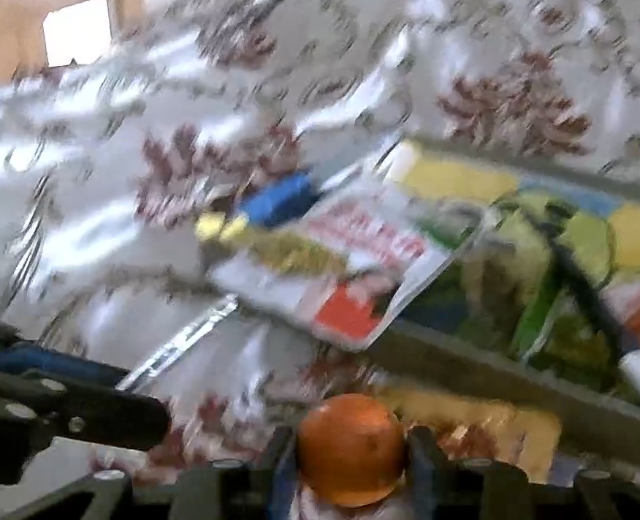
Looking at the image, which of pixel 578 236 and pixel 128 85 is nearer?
pixel 578 236

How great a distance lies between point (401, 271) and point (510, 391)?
88 millimetres

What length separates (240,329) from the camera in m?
0.30

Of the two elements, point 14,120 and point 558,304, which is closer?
point 558,304

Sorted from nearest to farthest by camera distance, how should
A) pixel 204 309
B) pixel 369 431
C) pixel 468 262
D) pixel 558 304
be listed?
pixel 369 431 < pixel 558 304 < pixel 204 309 < pixel 468 262

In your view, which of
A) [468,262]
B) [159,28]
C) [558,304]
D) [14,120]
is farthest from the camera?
[159,28]

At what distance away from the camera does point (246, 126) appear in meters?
0.51

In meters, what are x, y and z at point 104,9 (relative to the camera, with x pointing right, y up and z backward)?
(-0.322, 0.376, -0.702)

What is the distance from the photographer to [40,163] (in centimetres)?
37.0

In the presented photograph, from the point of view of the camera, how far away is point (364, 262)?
0.922ft

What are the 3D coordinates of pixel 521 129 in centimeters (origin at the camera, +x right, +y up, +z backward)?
(19.7, 13.3, -50.2)

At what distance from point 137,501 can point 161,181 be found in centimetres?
32.2

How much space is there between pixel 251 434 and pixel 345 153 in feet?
0.92

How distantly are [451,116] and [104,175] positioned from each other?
1.081ft

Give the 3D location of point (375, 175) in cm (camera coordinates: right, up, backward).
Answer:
(4.5, 7.0, -44.5)

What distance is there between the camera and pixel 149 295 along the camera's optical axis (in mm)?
306

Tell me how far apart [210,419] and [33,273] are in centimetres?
15.1

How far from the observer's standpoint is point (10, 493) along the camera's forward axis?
191mm

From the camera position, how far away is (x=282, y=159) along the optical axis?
455mm

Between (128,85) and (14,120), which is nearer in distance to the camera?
(14,120)

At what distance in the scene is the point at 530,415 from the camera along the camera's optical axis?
0.21 meters

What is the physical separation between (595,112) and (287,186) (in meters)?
0.34

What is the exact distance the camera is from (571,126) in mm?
494
